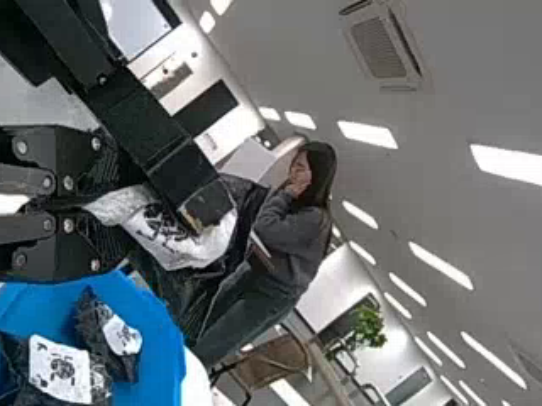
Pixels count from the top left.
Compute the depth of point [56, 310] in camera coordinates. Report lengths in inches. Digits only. 17.1
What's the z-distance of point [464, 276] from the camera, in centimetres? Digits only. 471.3
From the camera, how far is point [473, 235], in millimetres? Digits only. 3996
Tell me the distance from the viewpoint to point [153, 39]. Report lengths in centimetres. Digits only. 614.0
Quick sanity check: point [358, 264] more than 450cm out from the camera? Yes
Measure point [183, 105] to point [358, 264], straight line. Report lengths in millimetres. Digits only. 5151
